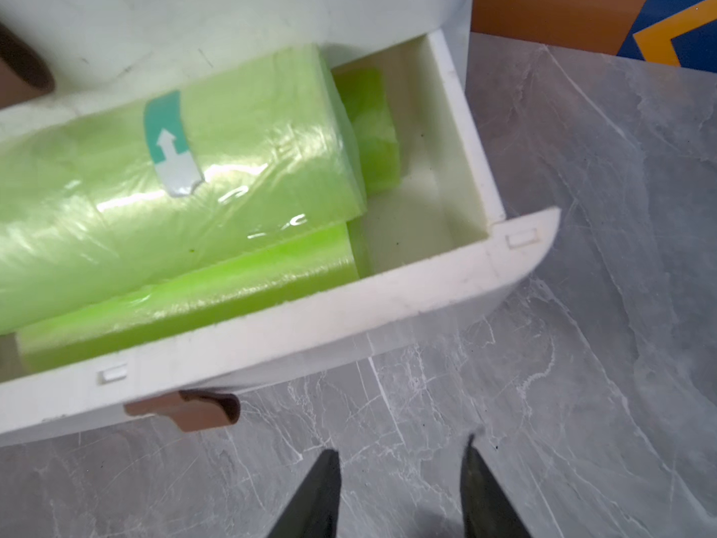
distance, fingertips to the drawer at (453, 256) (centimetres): 6
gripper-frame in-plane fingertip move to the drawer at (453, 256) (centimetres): right 2, up 5
